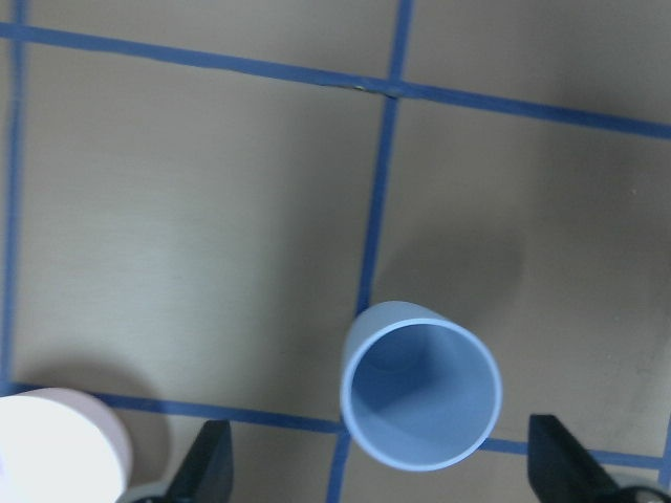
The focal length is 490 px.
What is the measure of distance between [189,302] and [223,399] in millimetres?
81

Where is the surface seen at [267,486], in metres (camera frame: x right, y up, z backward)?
(-0.056, -0.186, -0.388)

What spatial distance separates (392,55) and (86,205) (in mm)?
248

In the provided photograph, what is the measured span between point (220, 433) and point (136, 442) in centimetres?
29.5

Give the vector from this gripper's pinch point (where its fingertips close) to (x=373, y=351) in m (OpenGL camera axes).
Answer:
(0.014, -0.017, -0.207)

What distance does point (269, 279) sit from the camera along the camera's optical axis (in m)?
0.366

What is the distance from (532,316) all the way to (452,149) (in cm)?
14.3

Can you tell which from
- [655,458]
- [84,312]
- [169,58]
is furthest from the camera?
[655,458]

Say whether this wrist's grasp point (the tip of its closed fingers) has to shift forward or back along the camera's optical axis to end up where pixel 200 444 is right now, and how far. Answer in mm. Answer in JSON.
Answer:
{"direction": "back", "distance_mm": 32}

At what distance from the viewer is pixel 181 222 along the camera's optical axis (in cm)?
35.9

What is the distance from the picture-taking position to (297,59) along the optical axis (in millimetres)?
345

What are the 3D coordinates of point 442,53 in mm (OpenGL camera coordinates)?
(75, 143, -347)

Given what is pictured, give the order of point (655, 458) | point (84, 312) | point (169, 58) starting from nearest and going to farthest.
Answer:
point (169, 58), point (84, 312), point (655, 458)

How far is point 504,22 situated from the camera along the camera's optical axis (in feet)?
1.133

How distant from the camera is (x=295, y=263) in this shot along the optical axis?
0.364m

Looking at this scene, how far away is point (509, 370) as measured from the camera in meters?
0.381

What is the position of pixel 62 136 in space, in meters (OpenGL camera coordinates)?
(-0.199, 0.084, -0.350)

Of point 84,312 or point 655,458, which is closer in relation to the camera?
point 84,312

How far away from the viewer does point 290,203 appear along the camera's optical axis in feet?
1.176

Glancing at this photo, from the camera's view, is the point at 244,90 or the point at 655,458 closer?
the point at 244,90

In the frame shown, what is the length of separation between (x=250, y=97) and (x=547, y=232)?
0.241 meters

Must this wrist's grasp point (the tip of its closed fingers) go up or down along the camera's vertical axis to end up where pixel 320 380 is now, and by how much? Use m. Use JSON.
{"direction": "down", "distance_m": 0.042}

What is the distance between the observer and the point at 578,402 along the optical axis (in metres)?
0.384

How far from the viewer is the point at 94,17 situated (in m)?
0.340

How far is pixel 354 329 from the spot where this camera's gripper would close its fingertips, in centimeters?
18.3

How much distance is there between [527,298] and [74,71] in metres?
0.371
